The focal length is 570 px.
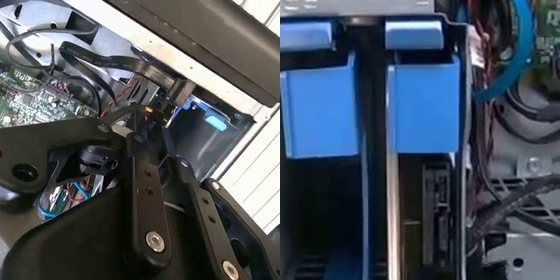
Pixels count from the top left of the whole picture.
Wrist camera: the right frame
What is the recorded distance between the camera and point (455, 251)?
18.0 cm

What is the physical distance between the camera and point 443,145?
16.9cm

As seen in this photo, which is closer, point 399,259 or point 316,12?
point 316,12

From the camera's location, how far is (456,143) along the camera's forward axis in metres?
0.17

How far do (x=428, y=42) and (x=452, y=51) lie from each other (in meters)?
0.01

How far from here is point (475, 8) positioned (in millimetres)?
242

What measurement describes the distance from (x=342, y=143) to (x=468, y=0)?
105mm

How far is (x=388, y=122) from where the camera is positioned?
16.7 cm

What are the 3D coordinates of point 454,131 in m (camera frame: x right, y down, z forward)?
(0.010, -0.002, 0.168)

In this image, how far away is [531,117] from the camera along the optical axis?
11.99 inches

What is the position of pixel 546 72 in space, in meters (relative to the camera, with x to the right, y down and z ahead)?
(0.067, -0.036, 0.306)

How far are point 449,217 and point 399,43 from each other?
0.06 m

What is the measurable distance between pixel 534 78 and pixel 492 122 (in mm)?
33

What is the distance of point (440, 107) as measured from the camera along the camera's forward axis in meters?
0.17

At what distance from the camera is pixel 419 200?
0.18 m

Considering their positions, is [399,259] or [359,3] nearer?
[359,3]

